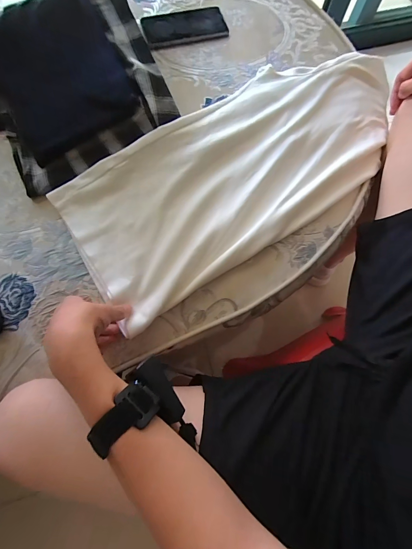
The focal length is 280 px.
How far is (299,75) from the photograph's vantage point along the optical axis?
50.4cm

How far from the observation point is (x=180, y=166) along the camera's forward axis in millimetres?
433

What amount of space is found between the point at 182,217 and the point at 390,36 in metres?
1.417

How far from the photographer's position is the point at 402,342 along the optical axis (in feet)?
1.138

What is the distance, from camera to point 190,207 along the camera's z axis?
1.418 ft

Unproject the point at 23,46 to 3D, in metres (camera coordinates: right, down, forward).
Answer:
(-0.279, -0.348, 0.433)

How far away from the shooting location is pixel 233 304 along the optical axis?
41.6cm

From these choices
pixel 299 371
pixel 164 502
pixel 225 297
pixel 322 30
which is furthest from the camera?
pixel 322 30

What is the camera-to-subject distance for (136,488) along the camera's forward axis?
229 mm

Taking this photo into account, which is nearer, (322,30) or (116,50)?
(116,50)

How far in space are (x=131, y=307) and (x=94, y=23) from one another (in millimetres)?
455

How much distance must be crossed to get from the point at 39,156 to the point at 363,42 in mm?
1373

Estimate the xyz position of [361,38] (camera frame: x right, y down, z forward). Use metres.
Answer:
(0.624, -0.947, 1.138)

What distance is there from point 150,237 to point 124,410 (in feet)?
0.805

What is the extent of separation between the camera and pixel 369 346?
1.237 ft

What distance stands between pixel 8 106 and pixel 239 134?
0.369 meters

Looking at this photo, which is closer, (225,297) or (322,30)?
(225,297)

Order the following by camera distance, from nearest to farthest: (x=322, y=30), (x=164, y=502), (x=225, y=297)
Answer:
1. (x=164, y=502)
2. (x=225, y=297)
3. (x=322, y=30)

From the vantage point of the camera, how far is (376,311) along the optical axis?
0.403 m

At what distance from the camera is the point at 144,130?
430mm

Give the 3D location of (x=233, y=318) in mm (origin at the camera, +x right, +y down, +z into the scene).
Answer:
(41, 66, 418)

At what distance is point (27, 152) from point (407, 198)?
0.574 metres

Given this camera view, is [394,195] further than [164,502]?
Yes
